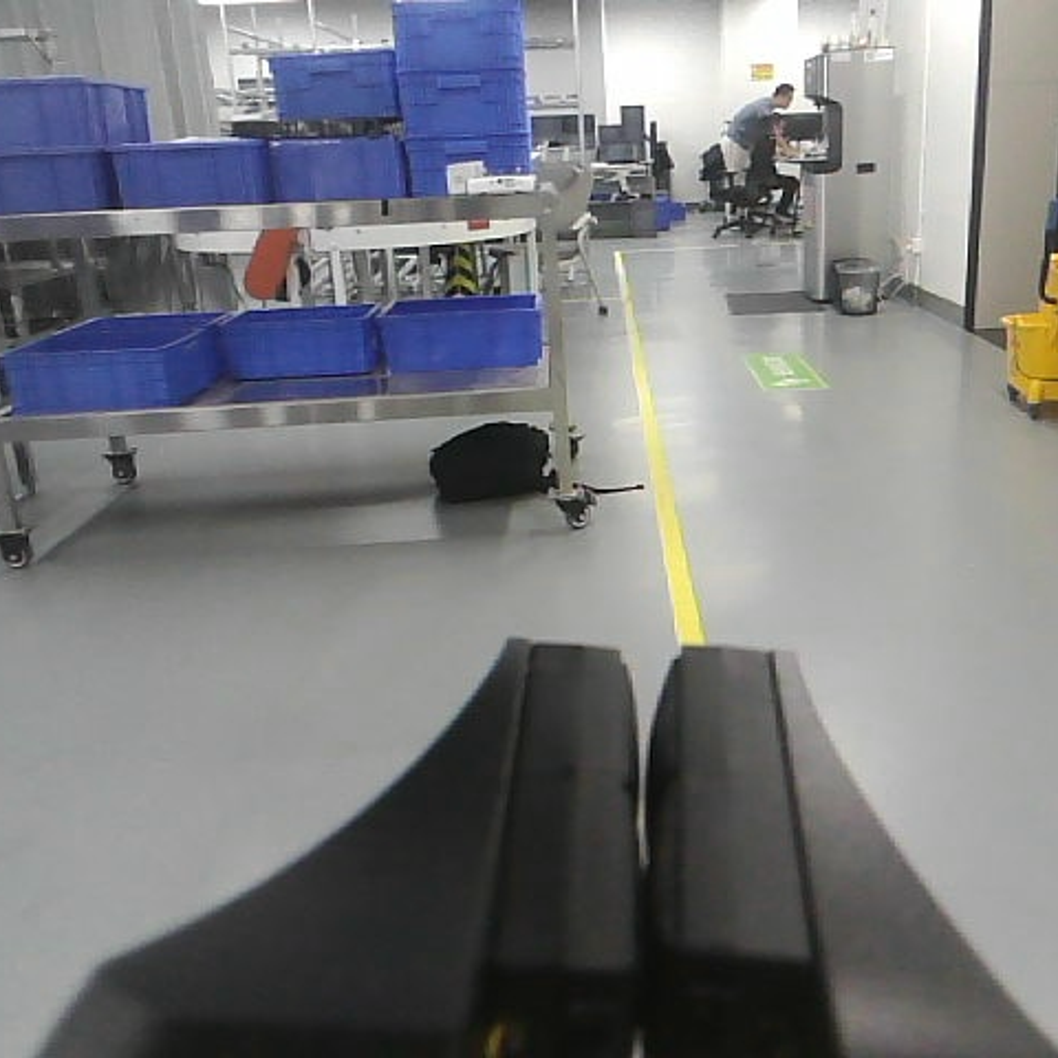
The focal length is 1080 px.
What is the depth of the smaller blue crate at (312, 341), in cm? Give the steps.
Physical span ≈ 41.4 cm
Edge pixels: (221, 346), (375, 339)
Span in the image = sqrt((375 - 221)^2 + (346 - 339)^2) = 154 px
Distance = focal length * physical span / span in the image = 1080 * 41.4 / 154 = 290.3 cm
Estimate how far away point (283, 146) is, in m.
2.602
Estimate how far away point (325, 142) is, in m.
2.615
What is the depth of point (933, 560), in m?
2.504
